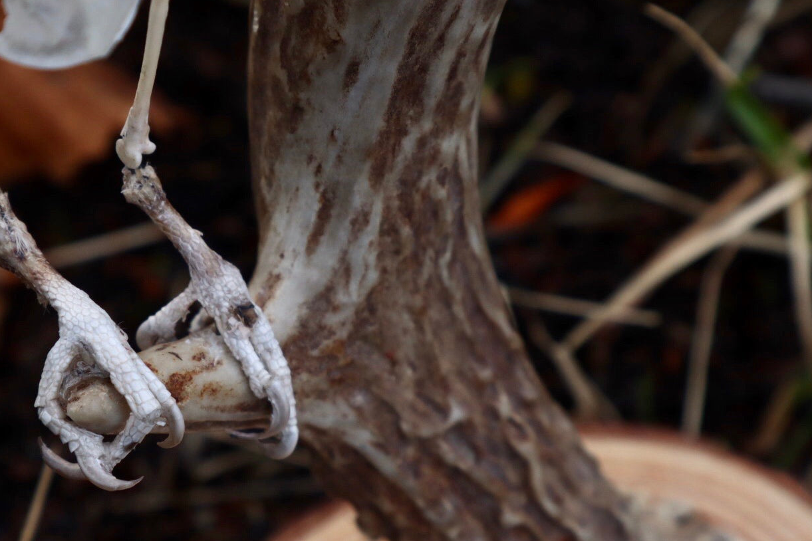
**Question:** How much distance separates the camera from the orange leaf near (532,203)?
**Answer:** About 28.4 centimetres from the camera.

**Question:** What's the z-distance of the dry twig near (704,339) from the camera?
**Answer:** The camera is 26.4 centimetres from the dry twig near (704,339).

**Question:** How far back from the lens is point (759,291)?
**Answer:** Looks like 27.6 centimetres.

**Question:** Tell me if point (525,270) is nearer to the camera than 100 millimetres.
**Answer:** no

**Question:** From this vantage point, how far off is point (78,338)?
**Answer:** The camera is 12.0 centimetres from point (78,338).

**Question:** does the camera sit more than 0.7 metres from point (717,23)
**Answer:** no

